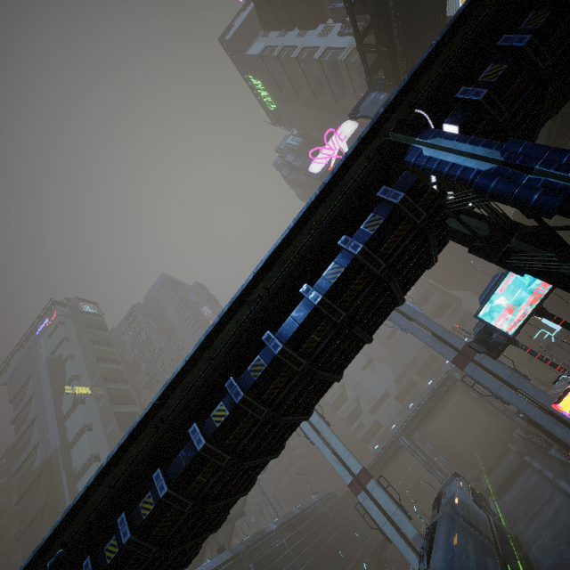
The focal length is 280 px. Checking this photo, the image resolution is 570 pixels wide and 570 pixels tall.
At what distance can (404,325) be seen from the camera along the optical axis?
89.0 ft

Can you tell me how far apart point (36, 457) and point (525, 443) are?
80226mm

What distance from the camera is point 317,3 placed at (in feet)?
116

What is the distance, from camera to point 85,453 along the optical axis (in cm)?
4641

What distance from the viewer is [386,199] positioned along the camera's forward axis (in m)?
5.97

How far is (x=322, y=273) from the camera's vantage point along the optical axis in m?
6.27

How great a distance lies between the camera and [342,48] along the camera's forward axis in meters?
46.8

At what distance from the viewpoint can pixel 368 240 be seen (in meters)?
6.04

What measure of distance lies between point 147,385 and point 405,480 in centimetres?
7043

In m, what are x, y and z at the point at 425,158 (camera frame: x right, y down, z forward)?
(2.93, -2.64, 5.96)

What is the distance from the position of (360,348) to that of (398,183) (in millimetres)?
4178

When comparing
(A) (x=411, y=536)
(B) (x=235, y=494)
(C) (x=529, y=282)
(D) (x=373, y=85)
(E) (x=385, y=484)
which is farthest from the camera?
(E) (x=385, y=484)

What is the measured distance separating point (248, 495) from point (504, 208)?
70403 millimetres

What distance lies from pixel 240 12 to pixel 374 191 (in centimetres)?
8373

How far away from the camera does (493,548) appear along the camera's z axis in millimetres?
16844

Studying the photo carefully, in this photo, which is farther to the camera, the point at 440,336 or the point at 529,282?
the point at 440,336

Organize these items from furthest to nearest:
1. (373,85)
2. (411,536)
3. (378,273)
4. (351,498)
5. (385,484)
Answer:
(385,484) → (351,498) → (373,85) → (411,536) → (378,273)

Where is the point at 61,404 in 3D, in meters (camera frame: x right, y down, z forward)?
(-42.96, 22.97, 54.66)

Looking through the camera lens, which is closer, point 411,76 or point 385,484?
point 411,76

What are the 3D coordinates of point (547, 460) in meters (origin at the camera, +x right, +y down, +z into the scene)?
(27.29, 18.21, 29.66)

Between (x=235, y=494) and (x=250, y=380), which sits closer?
(x=250, y=380)

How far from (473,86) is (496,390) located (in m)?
23.9

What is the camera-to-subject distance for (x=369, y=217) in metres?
6.17
